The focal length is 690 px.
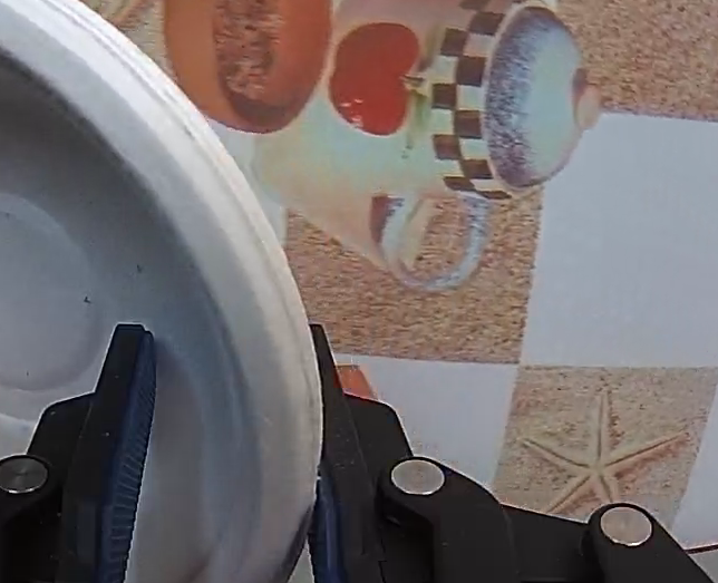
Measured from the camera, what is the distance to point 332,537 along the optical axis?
7.9 cm

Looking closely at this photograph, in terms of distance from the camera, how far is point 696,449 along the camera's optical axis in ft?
0.664

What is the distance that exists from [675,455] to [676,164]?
92 mm

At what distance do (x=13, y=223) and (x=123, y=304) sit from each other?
26 mm

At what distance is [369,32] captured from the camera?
0.165 meters

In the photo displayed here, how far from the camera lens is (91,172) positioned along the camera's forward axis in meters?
0.105

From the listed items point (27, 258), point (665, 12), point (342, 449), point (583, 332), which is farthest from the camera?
point (583, 332)

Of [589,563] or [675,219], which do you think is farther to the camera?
[675,219]

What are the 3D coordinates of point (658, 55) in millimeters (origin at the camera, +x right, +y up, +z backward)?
(82, 57, -163)

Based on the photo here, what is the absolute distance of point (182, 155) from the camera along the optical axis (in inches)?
2.77

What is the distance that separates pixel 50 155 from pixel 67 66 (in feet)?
0.152

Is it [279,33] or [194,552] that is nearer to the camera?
[194,552]

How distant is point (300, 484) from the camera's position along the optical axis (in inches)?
3.45

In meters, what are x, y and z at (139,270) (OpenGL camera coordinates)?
(-0.037, 0.003, -0.113)

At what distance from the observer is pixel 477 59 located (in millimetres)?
166

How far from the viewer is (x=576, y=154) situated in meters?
0.173

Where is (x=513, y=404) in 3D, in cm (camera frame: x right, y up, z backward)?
(4.6, -3.4, -19.8)

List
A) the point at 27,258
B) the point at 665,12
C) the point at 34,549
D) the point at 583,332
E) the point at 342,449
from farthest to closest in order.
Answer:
the point at 583,332 → the point at 665,12 → the point at 27,258 → the point at 342,449 → the point at 34,549

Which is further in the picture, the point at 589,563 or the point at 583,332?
the point at 583,332

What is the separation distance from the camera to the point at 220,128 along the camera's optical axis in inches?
6.87

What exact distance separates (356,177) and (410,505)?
0.112 metres

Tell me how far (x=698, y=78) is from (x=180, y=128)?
15.1 cm

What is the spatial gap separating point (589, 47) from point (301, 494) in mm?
134
